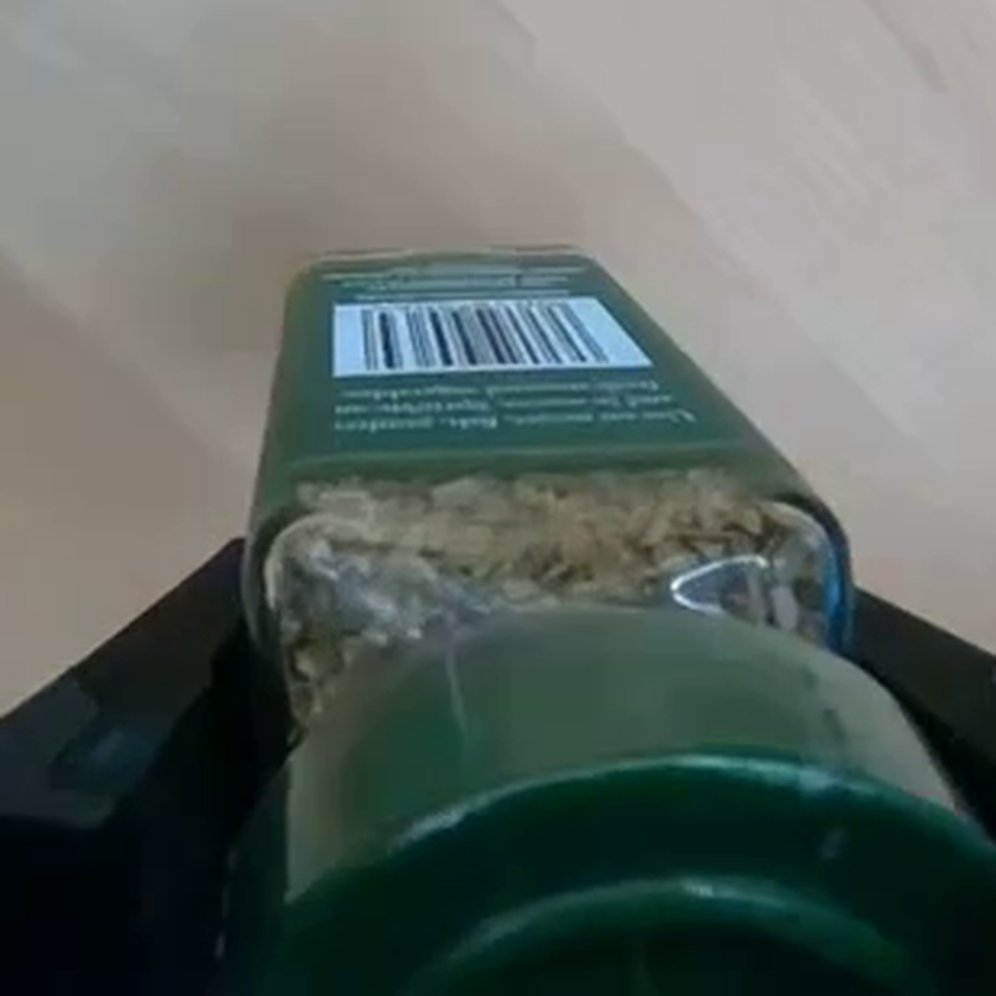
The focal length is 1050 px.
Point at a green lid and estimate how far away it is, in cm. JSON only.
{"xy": [614, 800], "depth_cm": 5.3}
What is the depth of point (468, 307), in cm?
11.8
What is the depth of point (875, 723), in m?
0.058
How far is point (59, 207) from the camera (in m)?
0.190
